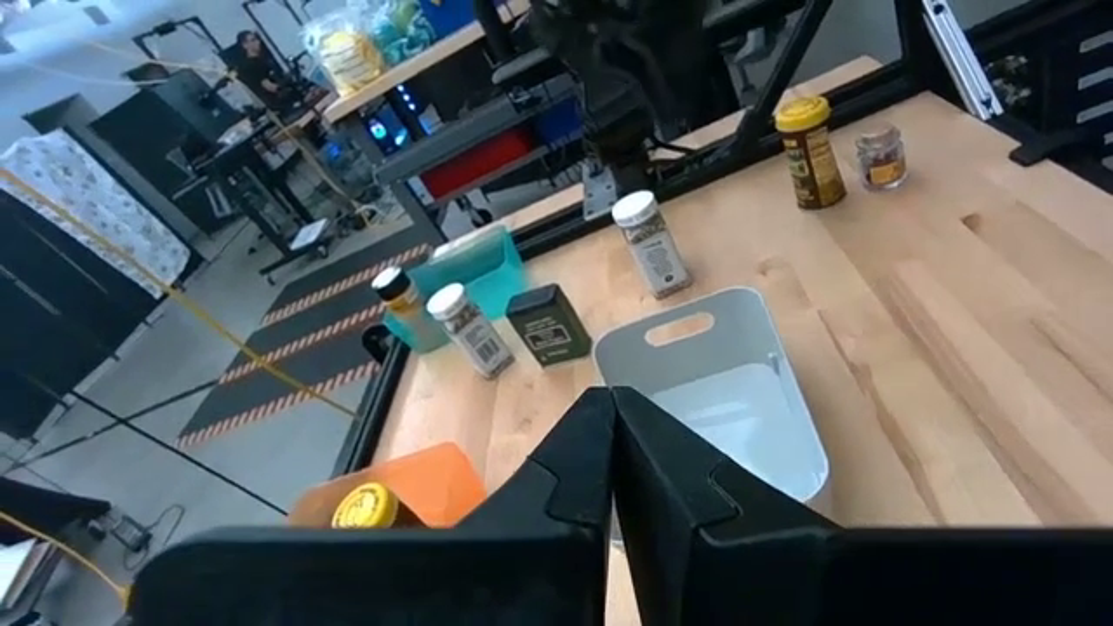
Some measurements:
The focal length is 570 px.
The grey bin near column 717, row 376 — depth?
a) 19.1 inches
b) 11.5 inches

a) 19.1 inches

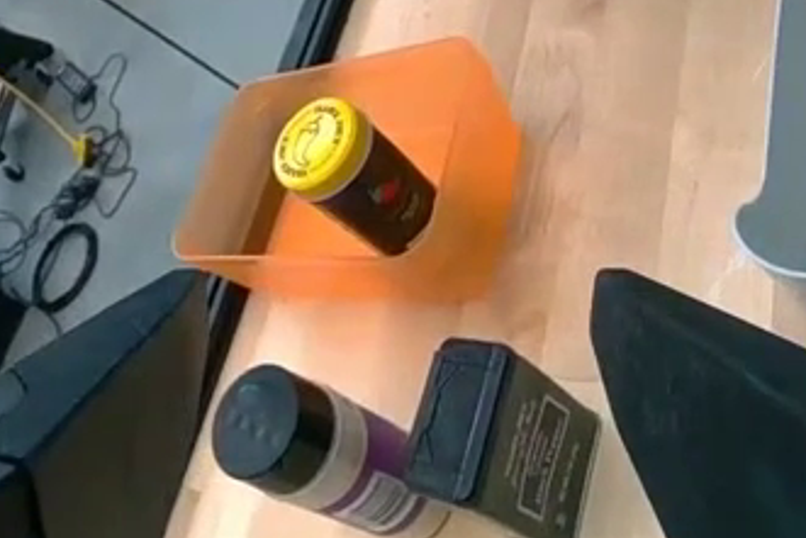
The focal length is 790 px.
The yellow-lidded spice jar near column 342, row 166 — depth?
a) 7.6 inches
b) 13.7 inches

b) 13.7 inches

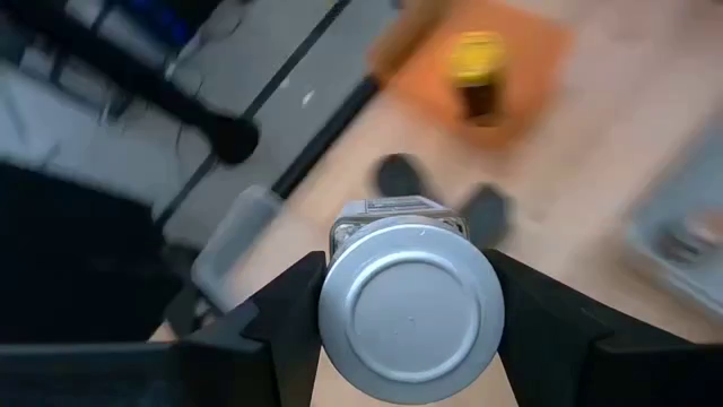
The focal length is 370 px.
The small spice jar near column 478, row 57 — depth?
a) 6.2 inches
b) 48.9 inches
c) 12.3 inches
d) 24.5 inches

c) 12.3 inches

